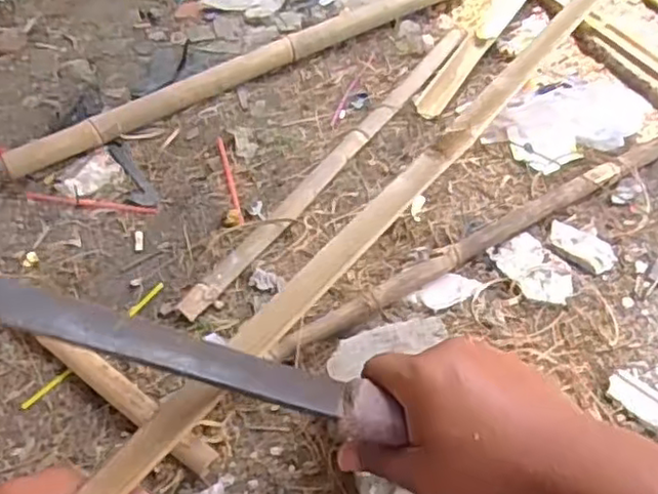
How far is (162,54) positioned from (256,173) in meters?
0.381

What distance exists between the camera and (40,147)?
43.81 inches

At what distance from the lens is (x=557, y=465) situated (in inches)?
12.58

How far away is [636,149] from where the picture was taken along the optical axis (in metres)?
1.046

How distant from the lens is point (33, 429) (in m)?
0.839

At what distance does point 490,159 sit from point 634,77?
350 millimetres

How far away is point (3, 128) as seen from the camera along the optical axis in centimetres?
117.4

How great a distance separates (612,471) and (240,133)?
0.911 meters

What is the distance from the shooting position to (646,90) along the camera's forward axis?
3.865ft

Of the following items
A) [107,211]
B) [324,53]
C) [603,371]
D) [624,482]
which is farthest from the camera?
[324,53]

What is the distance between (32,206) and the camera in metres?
1.080

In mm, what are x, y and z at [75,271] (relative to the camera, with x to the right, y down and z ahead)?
(-368, 35, 988)

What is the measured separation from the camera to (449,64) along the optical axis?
120.0cm

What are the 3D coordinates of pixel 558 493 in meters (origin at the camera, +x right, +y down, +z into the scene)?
(0.106, 0.115, 0.316)

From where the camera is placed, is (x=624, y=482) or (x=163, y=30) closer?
(x=624, y=482)

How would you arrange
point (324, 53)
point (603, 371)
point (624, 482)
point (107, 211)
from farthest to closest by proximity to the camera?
point (324, 53) → point (107, 211) → point (603, 371) → point (624, 482)

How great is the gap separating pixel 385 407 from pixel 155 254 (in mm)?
689

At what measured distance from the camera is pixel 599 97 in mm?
1083

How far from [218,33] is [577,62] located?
68.1cm

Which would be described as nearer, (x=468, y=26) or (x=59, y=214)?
(x=59, y=214)

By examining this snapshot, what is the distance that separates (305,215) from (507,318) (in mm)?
325

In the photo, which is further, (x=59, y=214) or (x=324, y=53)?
(x=324, y=53)

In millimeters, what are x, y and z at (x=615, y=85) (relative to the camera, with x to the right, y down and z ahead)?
(468, -264, 1113)
